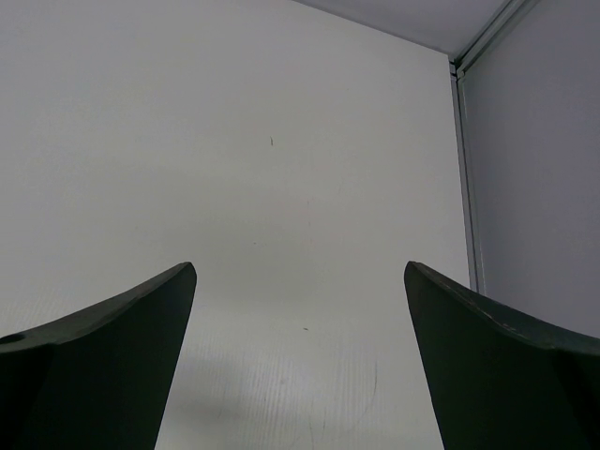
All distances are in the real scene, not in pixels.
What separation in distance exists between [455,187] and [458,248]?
0.100m

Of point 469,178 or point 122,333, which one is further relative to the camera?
point 469,178

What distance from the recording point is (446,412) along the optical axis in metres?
0.109

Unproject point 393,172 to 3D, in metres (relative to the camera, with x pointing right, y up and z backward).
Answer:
(0.132, 0.082, -0.525)

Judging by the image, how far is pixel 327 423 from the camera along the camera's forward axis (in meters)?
0.372

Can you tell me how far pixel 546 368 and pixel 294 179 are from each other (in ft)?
1.378

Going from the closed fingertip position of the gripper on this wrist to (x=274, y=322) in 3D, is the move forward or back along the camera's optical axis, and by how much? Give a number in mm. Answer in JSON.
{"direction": "forward", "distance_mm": 244}

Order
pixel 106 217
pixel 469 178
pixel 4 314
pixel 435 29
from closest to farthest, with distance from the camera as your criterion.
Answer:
pixel 4 314, pixel 106 217, pixel 469 178, pixel 435 29

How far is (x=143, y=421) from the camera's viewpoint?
0.104 meters

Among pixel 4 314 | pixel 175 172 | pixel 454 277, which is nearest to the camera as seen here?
pixel 4 314

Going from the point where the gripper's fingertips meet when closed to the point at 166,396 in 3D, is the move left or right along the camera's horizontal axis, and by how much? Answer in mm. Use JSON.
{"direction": "left", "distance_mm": 44}

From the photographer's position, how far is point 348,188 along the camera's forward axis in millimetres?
490

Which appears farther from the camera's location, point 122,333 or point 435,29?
point 435,29

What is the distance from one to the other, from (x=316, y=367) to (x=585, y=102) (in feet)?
1.488

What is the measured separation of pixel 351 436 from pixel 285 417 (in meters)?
0.073

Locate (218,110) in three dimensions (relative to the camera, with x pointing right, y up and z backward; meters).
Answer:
(-0.108, 0.157, -0.479)

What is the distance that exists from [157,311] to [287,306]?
0.299m

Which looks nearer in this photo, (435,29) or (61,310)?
(61,310)

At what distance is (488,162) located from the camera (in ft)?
1.900

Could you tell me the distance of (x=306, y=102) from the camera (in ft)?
1.734

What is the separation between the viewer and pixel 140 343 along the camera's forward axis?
0.102 meters

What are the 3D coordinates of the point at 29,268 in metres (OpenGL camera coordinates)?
(-0.260, -0.037, -0.347)

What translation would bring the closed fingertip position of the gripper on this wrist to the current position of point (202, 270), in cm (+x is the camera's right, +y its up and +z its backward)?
(-10.4, -2.6, -24.3)

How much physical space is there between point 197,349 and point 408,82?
527mm

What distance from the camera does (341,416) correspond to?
378 mm

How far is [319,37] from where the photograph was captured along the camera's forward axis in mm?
593

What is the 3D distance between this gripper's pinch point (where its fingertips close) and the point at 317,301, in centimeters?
27.6
